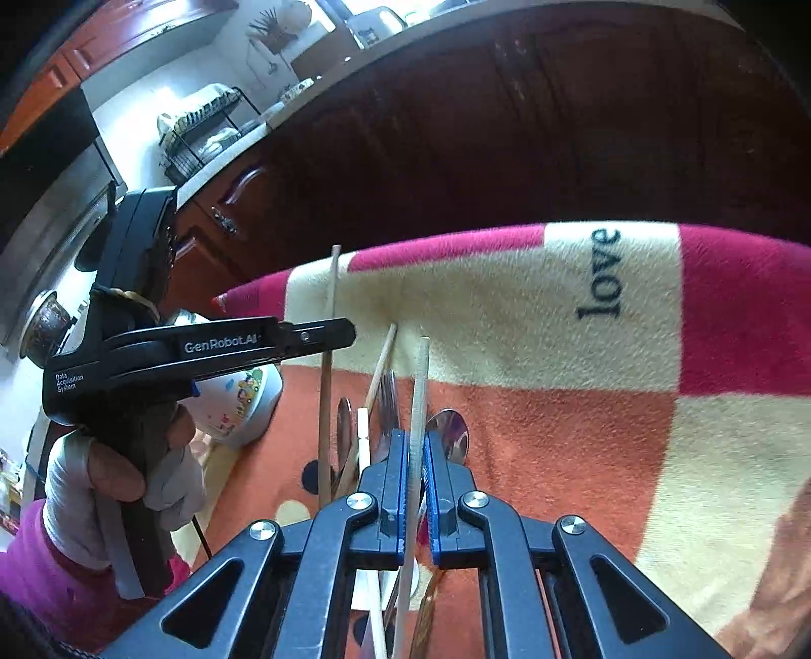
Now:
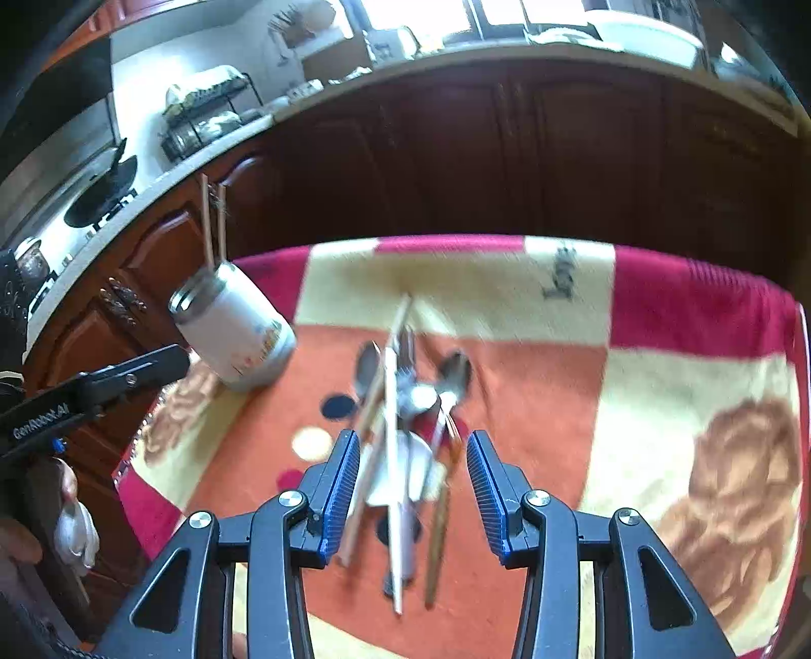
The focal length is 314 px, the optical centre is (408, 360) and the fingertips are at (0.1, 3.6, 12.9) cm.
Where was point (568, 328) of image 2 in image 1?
[617, 366]
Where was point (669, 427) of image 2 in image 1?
[747, 513]
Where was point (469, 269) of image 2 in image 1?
[467, 282]
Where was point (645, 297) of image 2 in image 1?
[726, 306]
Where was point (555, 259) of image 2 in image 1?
[590, 254]
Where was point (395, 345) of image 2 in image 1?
[376, 394]
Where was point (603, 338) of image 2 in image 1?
[670, 380]
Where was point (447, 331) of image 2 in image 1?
[443, 377]
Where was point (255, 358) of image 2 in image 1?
[232, 416]
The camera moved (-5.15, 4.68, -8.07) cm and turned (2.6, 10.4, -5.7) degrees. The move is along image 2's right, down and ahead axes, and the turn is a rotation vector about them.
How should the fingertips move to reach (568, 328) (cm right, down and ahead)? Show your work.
Same point in image 1: (617, 366)
Lens distortion: too large to triangulate
Depth ≈ 23.9 cm
Right of the camera ≈ 13.5 cm
Down from the camera ≈ -2.7 cm
From the fingertips = (right, down, depth) − fingertips = (13.5, -2.7, 23.9) − (0.1, 3.6, 12.9) = (13.4, -6.3, 11.0) cm
Is that point where the fingertips would close? no
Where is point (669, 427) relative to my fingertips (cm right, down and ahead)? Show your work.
Same point in image 1: (747, 513)
Lens distortion: too large to triangulate
Depth ≈ 17.7 cm
Right of the camera ≈ 20.4 cm
Down from the camera ≈ 5.2 cm
From the fingertips = (right, down, depth) − fingertips = (20.4, 5.2, 17.7) − (0.1, 3.6, 12.9) = (20.3, 1.6, 4.8) cm
Is that point where the fingertips would close? no
